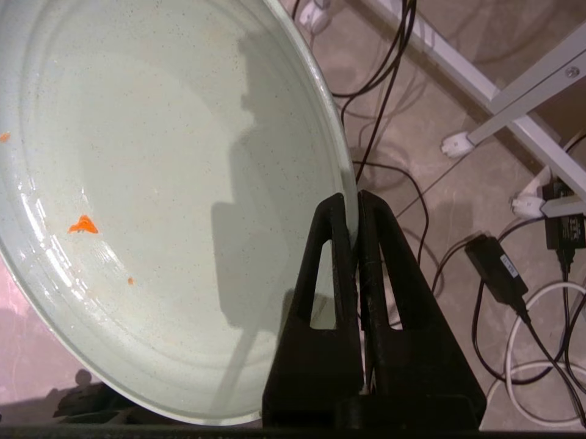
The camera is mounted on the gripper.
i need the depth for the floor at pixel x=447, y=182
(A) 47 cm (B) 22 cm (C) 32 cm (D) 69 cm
D
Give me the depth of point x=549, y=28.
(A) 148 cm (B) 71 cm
B
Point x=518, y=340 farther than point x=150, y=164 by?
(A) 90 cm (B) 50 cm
B
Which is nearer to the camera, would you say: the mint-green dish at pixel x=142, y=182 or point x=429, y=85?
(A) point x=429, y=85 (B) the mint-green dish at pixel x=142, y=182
B
